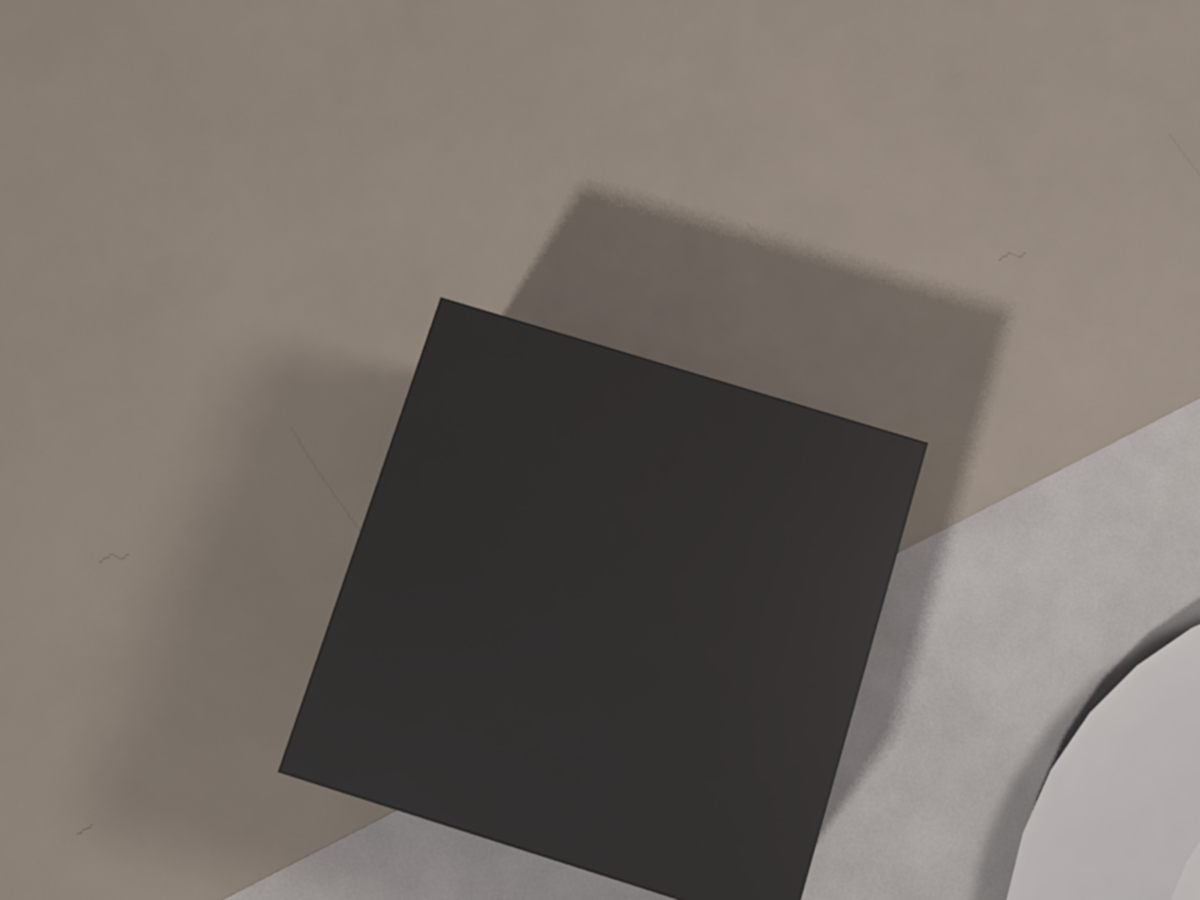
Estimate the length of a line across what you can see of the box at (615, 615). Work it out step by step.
Actual size ≈ 13.6 cm
Endpoints: (358, 538), (859, 688)
Apparent size = √((859 − 358)² + (688 − 538)²) = 523 px
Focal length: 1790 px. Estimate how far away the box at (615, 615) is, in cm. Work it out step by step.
Depth = focal length × actual size / apparent size = 1790 × 13.6 / 523 = 46.5 cm
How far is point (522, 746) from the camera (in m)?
0.458
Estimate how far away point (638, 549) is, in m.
0.469
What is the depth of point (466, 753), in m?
0.458
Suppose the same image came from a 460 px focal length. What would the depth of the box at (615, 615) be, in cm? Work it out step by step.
Depth = focal length × actual size / apparent size = 460 × 13.6 / 523 = 12.0 cm
